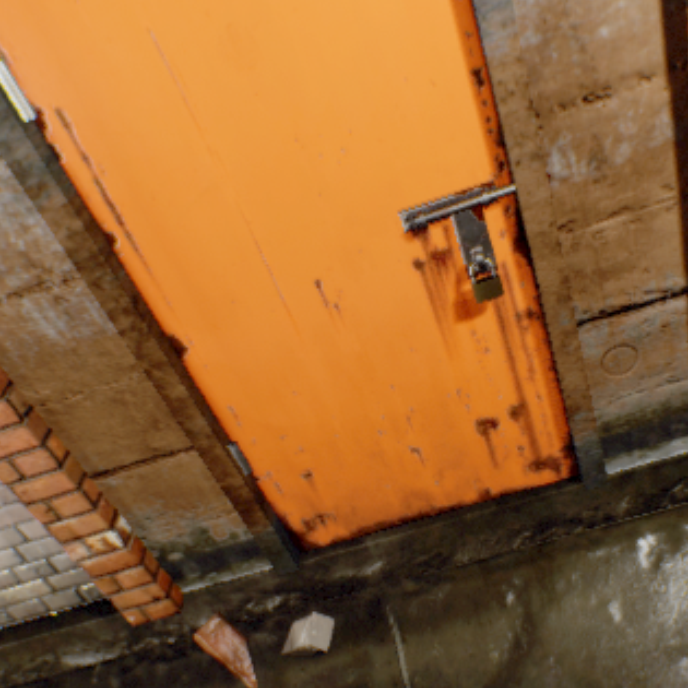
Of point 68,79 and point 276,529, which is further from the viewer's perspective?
point 276,529

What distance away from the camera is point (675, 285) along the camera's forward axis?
1.99 m

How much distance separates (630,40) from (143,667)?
2.71 m

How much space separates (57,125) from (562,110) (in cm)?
124

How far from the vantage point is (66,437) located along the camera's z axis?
7.51ft

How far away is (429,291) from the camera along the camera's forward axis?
2.04 metres

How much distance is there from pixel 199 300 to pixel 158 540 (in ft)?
3.23

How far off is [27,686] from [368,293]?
2242 mm

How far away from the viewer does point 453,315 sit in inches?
81.9

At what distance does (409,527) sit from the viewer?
2.51 meters

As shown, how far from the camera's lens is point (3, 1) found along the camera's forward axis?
5.55 feet

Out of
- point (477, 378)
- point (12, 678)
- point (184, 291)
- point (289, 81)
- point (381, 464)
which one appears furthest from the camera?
point (12, 678)

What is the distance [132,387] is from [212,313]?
14.2 inches

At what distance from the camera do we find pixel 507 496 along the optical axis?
2458 mm

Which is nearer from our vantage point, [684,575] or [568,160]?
[568,160]

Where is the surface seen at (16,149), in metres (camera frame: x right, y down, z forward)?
(-0.77, -0.45, 1.80)

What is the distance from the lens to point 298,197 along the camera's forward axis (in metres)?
1.91

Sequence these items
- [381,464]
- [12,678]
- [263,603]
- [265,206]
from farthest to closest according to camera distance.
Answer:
[12,678]
[263,603]
[381,464]
[265,206]

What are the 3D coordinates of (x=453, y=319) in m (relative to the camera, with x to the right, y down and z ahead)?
(0.33, -0.07, 2.09)

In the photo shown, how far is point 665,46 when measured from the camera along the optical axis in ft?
5.50

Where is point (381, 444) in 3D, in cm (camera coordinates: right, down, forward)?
(13, 35, 233)

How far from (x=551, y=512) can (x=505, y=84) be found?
149 centimetres

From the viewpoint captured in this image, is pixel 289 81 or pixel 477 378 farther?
pixel 477 378
